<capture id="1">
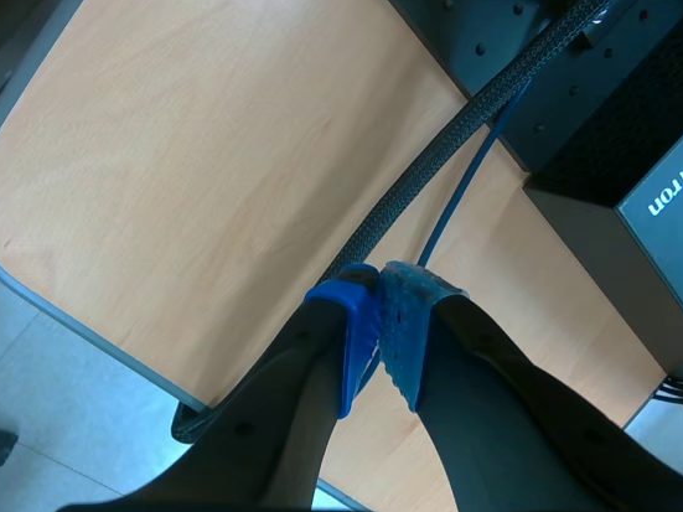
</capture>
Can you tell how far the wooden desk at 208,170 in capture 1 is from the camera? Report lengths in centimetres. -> Maybe 25.4 cm.
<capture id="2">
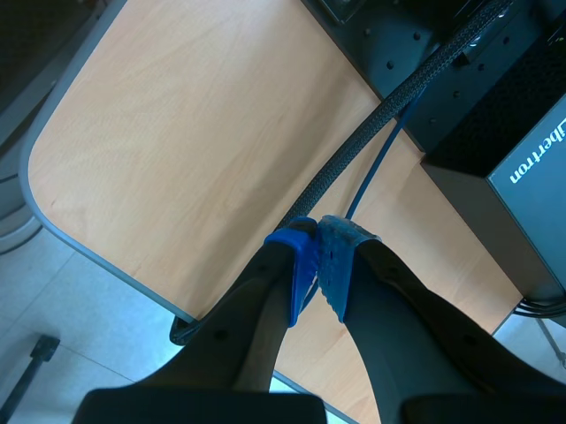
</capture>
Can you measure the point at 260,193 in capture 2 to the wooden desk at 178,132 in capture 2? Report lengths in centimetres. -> 7.6 cm or so.
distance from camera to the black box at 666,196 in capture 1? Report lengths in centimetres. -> The depth is 24.2 cm.
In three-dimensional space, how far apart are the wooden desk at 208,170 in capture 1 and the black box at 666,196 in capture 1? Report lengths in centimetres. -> I'd say 23.1 cm.
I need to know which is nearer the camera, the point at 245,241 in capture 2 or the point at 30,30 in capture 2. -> Closer: the point at 245,241 in capture 2
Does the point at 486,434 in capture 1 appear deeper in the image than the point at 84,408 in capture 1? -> no
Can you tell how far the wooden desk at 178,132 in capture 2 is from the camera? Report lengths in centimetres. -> Close to 24.8 cm.
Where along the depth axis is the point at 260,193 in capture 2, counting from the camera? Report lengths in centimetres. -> 27.5 cm from the camera.
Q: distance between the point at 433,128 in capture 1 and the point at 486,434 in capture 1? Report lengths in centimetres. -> ~22.6 cm
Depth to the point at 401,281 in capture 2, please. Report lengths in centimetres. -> About 8.6 cm from the camera.
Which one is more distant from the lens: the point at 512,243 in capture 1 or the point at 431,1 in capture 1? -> I think the point at 512,243 in capture 1.
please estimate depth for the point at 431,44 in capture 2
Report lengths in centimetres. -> Depth: 26.9 cm.
